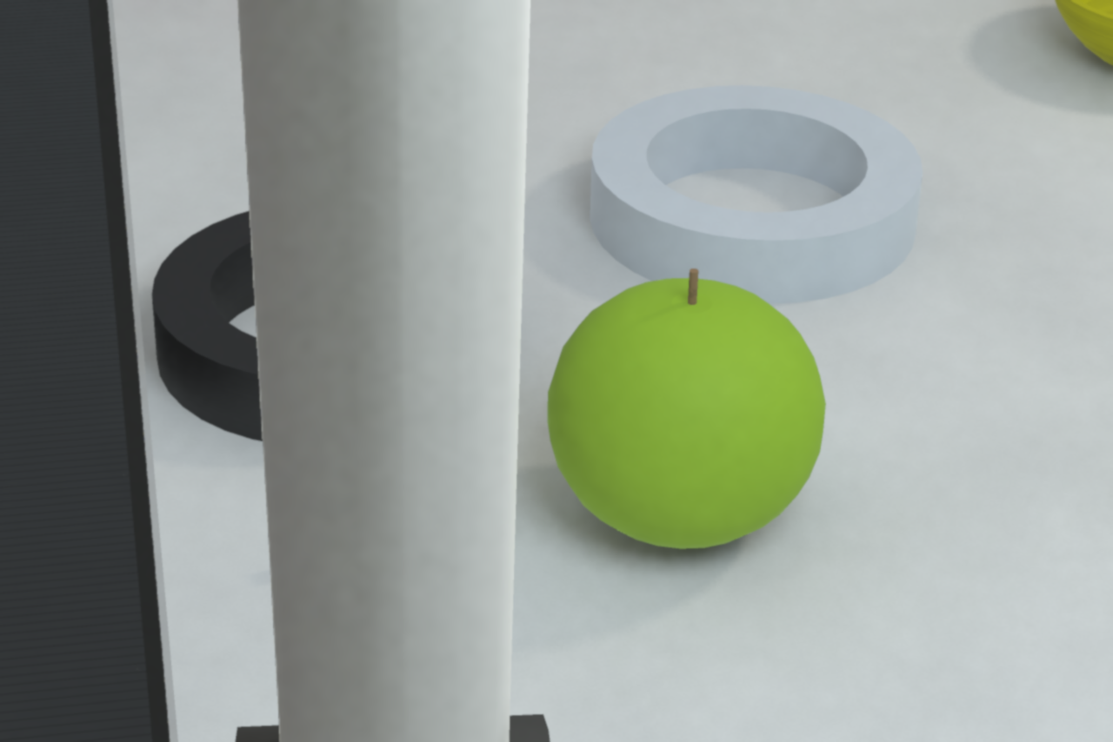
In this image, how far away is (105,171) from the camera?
1.45 metres

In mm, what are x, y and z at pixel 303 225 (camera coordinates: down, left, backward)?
(-21, 36, -360)

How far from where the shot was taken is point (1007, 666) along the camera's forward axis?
26.61 inches

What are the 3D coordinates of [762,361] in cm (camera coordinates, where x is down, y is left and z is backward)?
(-0.3, -5.5, -68.1)

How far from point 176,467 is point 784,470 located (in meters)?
0.18

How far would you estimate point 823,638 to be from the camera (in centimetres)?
68.5

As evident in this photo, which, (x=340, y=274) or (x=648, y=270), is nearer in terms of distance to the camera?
(x=340, y=274)

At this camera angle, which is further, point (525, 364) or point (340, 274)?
point (525, 364)

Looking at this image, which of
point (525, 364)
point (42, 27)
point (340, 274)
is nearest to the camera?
point (340, 274)

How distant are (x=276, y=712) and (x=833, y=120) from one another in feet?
1.12

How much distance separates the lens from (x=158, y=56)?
38.57 inches

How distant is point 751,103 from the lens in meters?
0.90

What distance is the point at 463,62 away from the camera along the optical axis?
0.34 m

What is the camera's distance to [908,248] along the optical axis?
2.819 ft

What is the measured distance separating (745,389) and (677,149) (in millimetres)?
236

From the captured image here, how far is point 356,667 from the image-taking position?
41.4 cm

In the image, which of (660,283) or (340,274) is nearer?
(340,274)

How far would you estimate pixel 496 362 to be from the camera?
1.260 feet

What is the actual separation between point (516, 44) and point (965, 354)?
1.568 ft

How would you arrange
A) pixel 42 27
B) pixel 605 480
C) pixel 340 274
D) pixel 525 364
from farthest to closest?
pixel 42 27, pixel 525 364, pixel 605 480, pixel 340 274

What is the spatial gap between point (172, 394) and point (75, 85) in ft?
6.60

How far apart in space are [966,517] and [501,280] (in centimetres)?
38.5

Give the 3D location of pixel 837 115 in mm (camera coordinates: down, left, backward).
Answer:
(-91, -100, -896)
